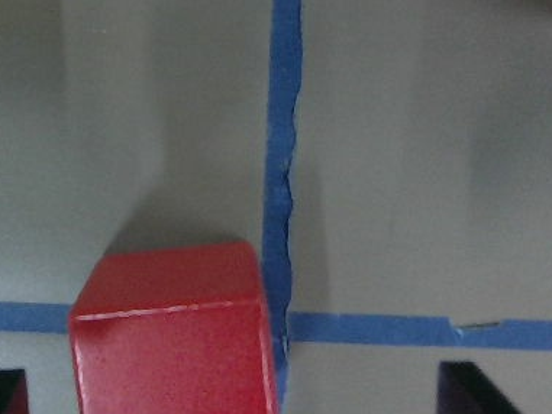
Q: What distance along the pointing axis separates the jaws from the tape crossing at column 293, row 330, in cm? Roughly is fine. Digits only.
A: 5
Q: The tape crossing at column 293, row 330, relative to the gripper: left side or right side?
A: right
